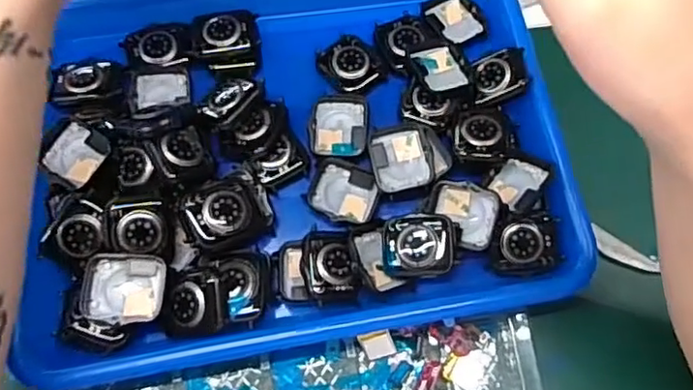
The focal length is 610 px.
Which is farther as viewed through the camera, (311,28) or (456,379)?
(311,28)

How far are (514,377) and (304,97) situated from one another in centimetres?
21.9

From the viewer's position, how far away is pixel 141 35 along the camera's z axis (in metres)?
0.410

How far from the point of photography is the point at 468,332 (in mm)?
363

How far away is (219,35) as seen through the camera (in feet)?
1.313

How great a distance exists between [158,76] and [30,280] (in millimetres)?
144

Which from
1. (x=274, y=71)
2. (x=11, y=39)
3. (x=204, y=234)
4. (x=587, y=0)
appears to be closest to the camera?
(x=587, y=0)

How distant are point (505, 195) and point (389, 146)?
7.7 cm

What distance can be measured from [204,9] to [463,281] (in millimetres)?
273

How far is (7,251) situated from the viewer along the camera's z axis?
29.1cm

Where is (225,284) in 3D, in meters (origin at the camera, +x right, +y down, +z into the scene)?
(-0.065, 0.048, 0.339)

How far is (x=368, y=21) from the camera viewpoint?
1.396 ft

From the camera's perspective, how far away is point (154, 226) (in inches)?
13.99

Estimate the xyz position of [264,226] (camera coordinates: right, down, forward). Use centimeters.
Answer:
(-4.7, 1.8, 36.2)

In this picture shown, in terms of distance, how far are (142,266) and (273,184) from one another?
0.287 feet

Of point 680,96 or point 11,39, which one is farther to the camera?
point 11,39

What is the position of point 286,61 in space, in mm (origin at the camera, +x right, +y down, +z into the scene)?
(-40, -90, 416)

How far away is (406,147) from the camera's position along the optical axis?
14.94 inches

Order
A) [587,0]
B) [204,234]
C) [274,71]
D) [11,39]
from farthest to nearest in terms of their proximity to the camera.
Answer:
1. [274,71]
2. [204,234]
3. [11,39]
4. [587,0]

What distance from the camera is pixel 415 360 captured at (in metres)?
0.367

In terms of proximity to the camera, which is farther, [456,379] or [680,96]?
[456,379]

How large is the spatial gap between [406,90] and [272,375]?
0.195m

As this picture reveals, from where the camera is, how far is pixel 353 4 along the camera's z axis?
1.448ft
